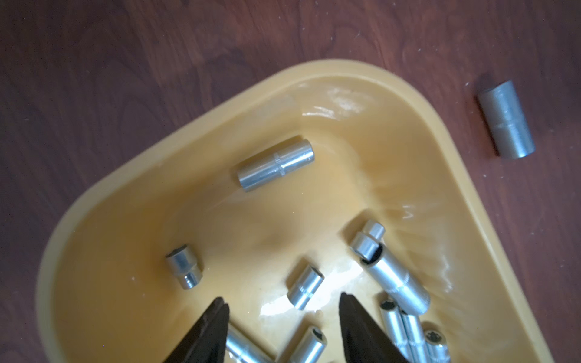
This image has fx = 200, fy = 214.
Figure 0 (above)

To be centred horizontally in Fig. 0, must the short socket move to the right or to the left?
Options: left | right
right

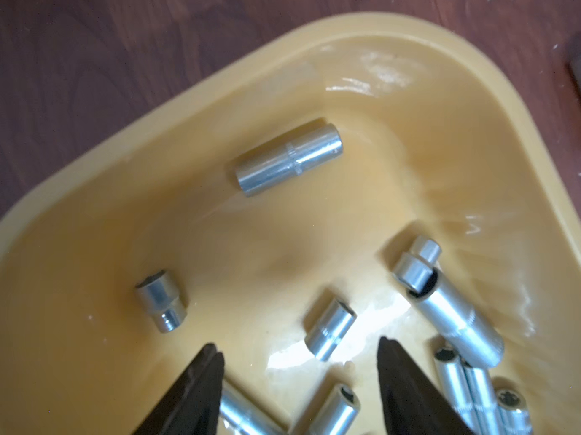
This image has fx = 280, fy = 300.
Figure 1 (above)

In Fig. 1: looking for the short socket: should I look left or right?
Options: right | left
left

